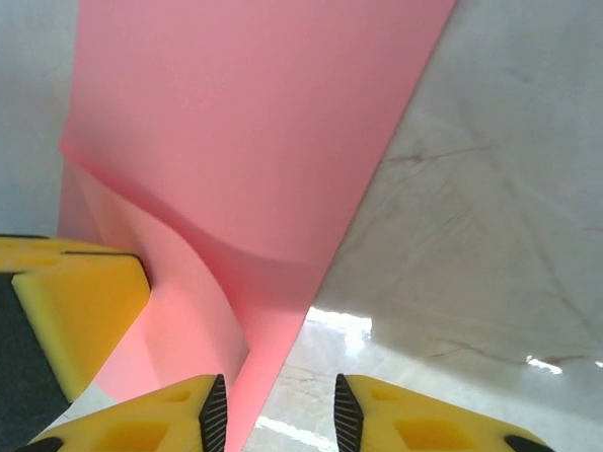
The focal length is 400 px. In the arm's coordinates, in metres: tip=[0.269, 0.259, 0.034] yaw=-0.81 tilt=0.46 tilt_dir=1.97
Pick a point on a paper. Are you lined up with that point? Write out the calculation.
Paper: at (238, 132)
Spot straight below the gripper: (315, 344)
Gap right in the image ≈ -0.021 m
Gap up in the image ≈ 0.059 m
Image right, in the arm's axes = (cos(yaw), sin(yaw)) = (cos(-0.81), sin(-0.81)) = (0.689, -0.724)
Image up, in the arm's axes = (-sin(yaw), cos(yaw)) = (0.724, 0.689)
Move = gap right * image right + gap up * image up = -0.021 * (0.689, -0.724) + 0.059 * (0.724, 0.689) = (0.028, 0.056) m
Goal = tip + move = (0.269, 0.259) + (0.028, 0.056) = (0.297, 0.315) m
Length of the move = sqrt(0.028^2 + 0.056^2) = 0.063 m
Lined up (within 0.02 m)? 0.063 >= 0.02, so no
